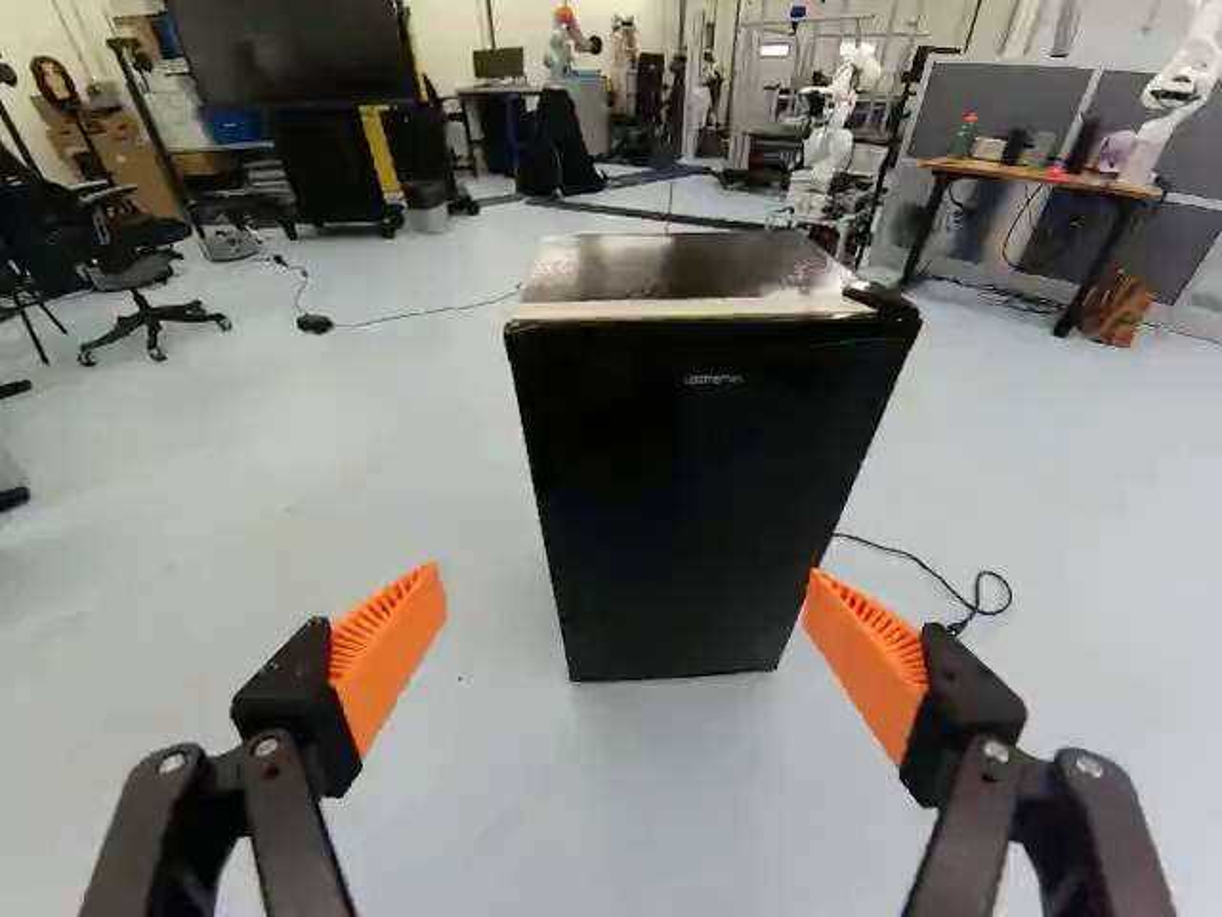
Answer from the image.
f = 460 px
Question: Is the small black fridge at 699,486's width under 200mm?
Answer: no

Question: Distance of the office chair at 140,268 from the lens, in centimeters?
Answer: 207.0cm

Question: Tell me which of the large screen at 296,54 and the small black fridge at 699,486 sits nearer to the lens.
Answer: the small black fridge

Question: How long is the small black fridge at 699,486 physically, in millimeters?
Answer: 878mm

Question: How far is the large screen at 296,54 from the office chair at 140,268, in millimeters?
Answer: 2112mm

